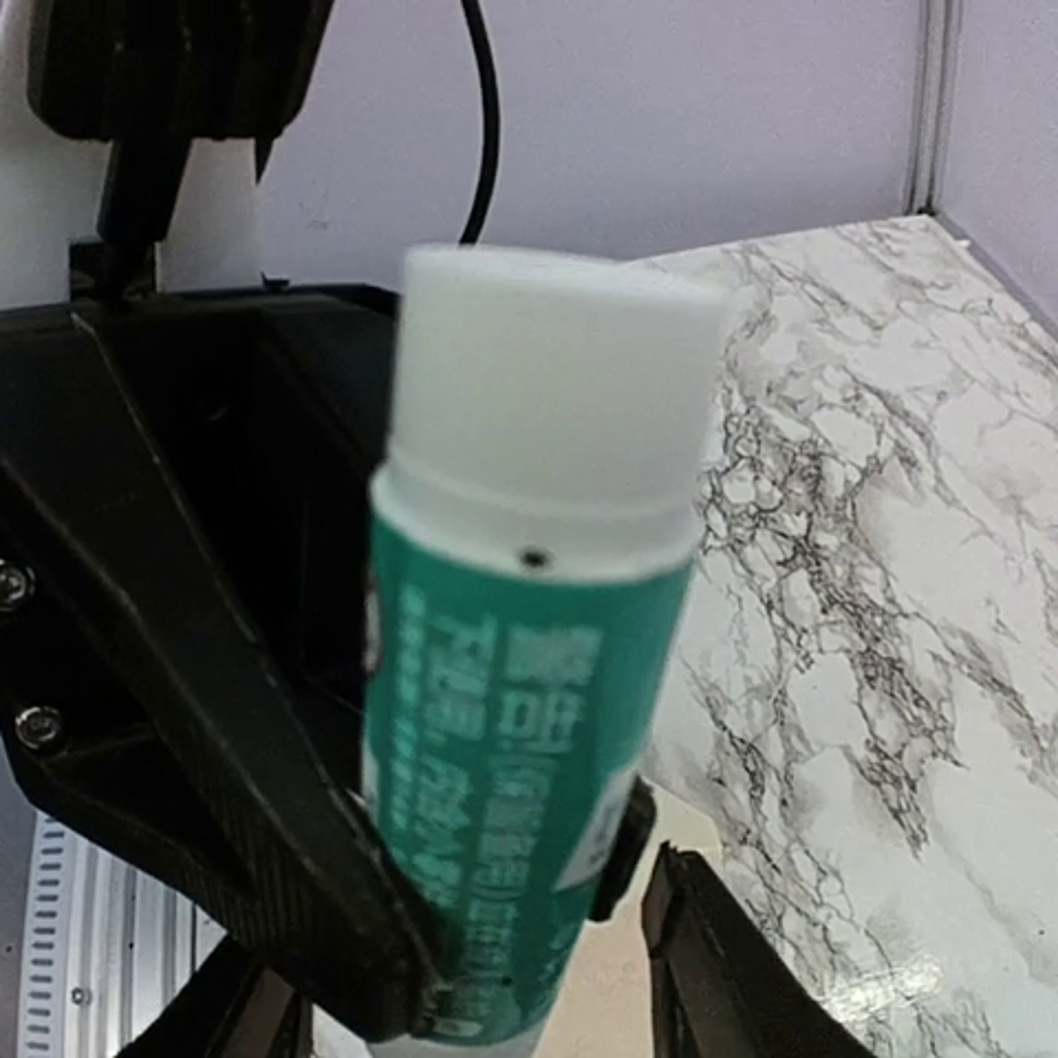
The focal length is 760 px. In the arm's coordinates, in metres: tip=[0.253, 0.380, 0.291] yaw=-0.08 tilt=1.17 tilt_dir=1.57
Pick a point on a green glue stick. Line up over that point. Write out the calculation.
Green glue stick: at (536, 527)
Going straight down, the gripper lands at: (466, 909)
Gap right in the picture ~ 0.018 m
Gap up in the picture ~ 0.003 m
Picture right, in the arm's axes = (cos(yaw), sin(yaw)) = (cos(-0.08), sin(-0.08)) = (0.997, -0.080)
Picture up, in the arm's axes = (-sin(yaw), cos(yaw)) = (0.080, 0.997)
Move = gap right * picture right + gap up * picture up = 0.018 * (0.997, -0.080) + 0.003 * (0.080, 0.997) = (0.018, 0.002) m
Target = tip + move = (0.253, 0.380) + (0.018, 0.002) = (0.271, 0.382) m
Length of the move = sqrt(0.018**2 + 0.002**2) = 0.018 m
Lined up before the move (within 0.02 m)? 0.018 < 0.02, so yes
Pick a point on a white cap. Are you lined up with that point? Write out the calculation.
White cap: at (556, 375)
Going straight down, the gripper lands at: (466, 909)
Gap right in the picture ~ 0.019 m
Gap up in the picture ~ 0.008 m
Picture right, in the arm's axes = (cos(yaw), sin(yaw)) = (cos(-0.08), sin(-0.08)) = (0.997, -0.080)
Picture up, in the arm's axes = (-sin(yaw), cos(yaw)) = (0.080, 0.997)
Move = gap right * picture right + gap up * picture up = 0.019 * (0.997, -0.080) + 0.008 * (0.080, 0.997) = (0.020, 0.006) m
Target = tip + move = (0.253, 0.380) + (0.020, 0.006) = (0.273, 0.386) m
Length of the move = sqrt(0.020**2 + 0.006**2) = 0.021 m
Lined up (within 0.02 m)? 0.021 >= 0.02, so no
